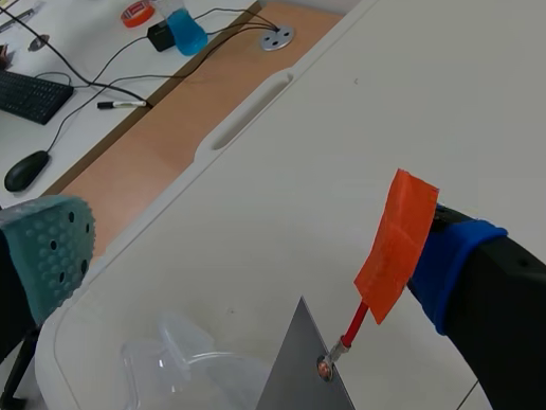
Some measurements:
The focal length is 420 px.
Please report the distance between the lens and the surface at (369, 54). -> 14.5 inches
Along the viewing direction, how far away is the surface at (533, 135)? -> 10.7 inches
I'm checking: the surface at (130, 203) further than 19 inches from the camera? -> Yes
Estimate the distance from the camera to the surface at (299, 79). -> 15.1 inches
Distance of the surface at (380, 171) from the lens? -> 11.8 inches
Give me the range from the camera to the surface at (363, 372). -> 9.0 inches
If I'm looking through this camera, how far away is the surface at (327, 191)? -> 12.0 inches
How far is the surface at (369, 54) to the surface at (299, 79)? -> 2.6 inches
